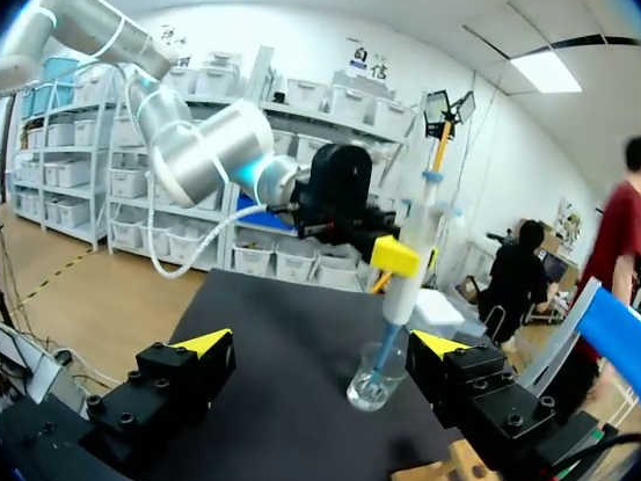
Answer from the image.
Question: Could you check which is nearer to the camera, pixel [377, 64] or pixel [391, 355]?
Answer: pixel [391, 355]

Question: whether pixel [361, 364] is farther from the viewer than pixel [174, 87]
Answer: no

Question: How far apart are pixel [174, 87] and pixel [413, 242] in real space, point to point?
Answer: 1996mm

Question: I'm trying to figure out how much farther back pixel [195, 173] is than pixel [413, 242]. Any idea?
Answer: 89mm

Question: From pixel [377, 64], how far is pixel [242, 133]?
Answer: 2229mm

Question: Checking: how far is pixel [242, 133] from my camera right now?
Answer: 295mm

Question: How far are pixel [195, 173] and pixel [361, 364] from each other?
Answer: 323mm

